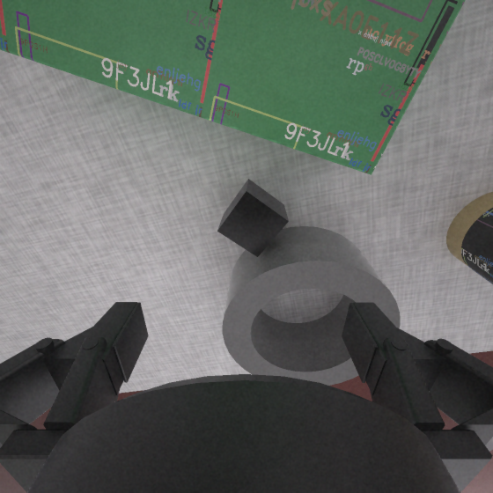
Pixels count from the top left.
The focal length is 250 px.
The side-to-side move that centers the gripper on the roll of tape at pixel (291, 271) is 1.0 inches right.
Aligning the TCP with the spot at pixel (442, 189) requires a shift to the right.
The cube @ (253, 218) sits 2.4 inches from the gripper's fingertips.
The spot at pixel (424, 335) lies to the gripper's right.
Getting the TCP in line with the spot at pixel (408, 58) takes 2.4 inches right and 3.9 inches up.
